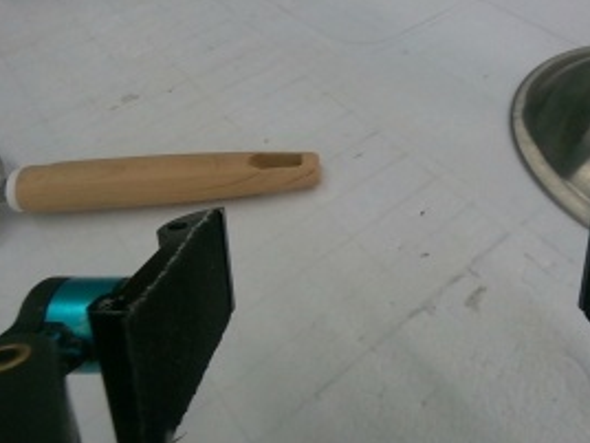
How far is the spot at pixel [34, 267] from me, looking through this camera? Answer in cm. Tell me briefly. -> The spot at pixel [34, 267] sits 19.7 centimetres from the camera.
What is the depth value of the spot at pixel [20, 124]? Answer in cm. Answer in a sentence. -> The spot at pixel [20, 124] has a depth from the camera of 25.6 centimetres.
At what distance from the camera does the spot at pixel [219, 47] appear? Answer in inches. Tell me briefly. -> The depth of the spot at pixel [219, 47] is 11.0 inches.
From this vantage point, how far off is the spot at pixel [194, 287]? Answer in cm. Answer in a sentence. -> The spot at pixel [194, 287] is at a depth of 8.6 centimetres.
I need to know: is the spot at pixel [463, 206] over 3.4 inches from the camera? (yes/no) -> yes
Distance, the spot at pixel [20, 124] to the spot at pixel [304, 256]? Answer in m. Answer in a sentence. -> The 3D distance between the spot at pixel [20, 124] and the spot at pixel [304, 256] comes to 0.169 metres.
